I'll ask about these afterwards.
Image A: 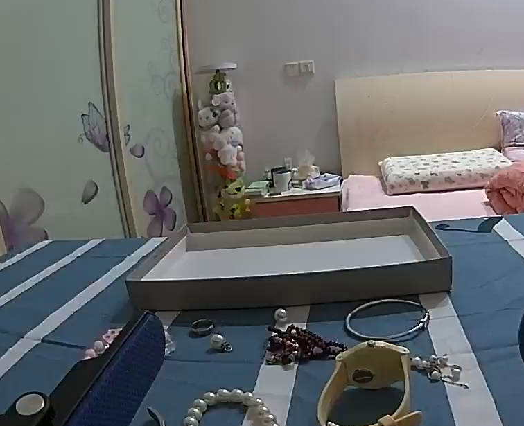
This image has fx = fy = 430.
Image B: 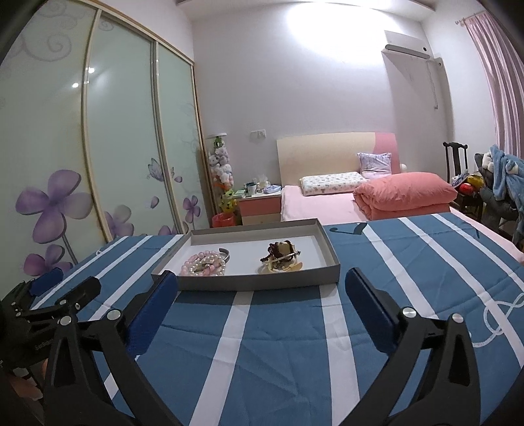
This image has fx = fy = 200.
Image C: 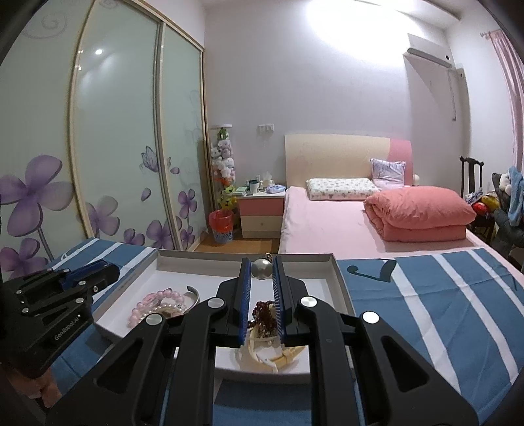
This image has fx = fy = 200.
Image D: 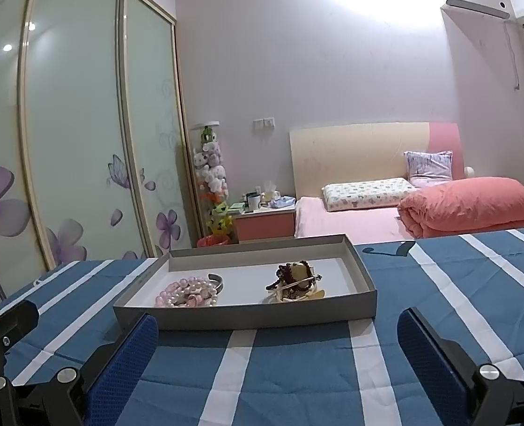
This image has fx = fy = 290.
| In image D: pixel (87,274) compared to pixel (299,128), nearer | Pixel (87,274) |
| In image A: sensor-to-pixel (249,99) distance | 2454 millimetres |
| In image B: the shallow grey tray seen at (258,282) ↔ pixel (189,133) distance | 2108 millimetres |
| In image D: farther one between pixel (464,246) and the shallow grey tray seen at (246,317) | Pixel (464,246) |
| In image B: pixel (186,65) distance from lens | 1830 millimetres |
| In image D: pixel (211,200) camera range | 2318 millimetres |
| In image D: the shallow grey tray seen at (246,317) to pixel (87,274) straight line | 438 millimetres |
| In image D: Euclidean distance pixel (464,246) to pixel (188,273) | 496 millimetres |
